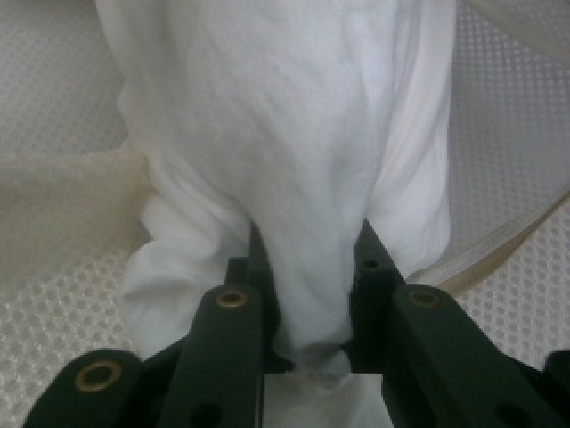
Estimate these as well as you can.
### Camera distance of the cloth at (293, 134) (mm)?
78

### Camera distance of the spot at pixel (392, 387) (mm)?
76

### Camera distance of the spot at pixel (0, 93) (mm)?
131

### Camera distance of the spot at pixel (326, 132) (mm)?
78

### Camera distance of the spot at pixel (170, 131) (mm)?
103

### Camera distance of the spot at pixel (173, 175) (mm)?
107

